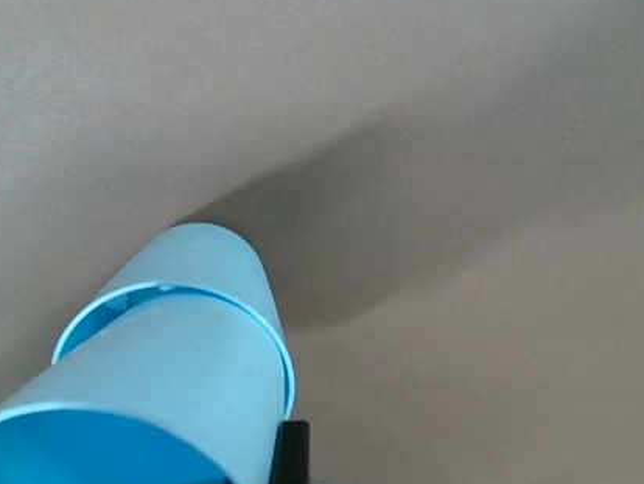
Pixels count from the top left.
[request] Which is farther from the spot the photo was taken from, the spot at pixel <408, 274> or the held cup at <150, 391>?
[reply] The spot at pixel <408, 274>.
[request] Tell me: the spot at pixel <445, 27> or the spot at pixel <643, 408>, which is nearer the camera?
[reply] The spot at pixel <445, 27>.
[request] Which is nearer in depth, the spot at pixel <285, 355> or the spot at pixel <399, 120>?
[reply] The spot at pixel <285, 355>.
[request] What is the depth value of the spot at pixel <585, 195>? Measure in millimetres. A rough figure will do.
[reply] 253 millimeters.
